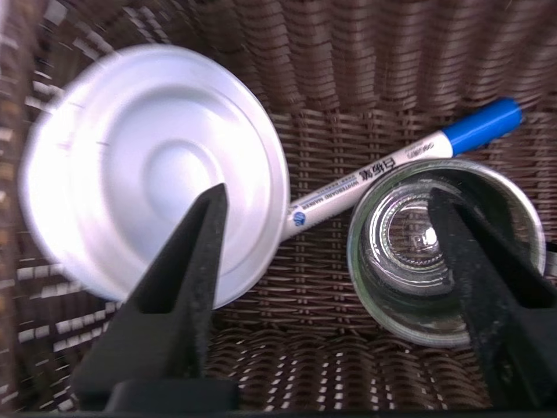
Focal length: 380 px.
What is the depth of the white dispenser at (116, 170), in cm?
15.9
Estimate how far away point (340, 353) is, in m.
0.197
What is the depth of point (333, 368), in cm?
18.5
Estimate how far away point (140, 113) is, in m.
0.145
